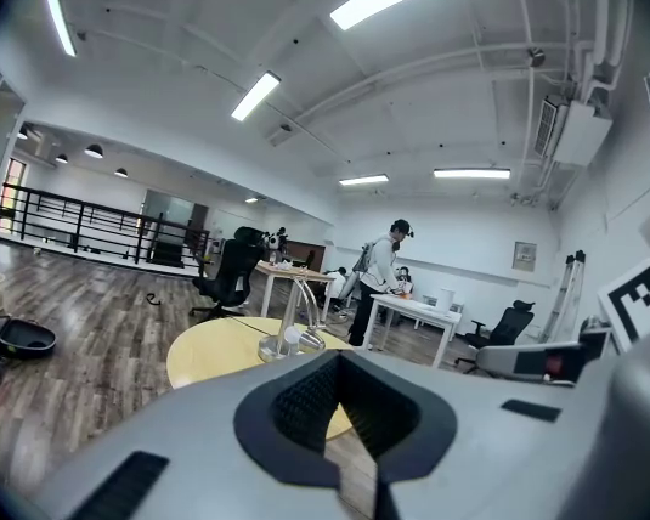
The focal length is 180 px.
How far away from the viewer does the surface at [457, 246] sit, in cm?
332 centimetres from the camera.

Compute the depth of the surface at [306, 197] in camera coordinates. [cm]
Approximately 491 centimetres.

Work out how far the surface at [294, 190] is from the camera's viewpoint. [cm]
Close to 462 centimetres.

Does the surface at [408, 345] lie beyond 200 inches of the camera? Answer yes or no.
no

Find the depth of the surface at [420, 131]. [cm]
I'd estimate 245 centimetres.

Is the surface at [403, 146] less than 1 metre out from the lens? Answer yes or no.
no

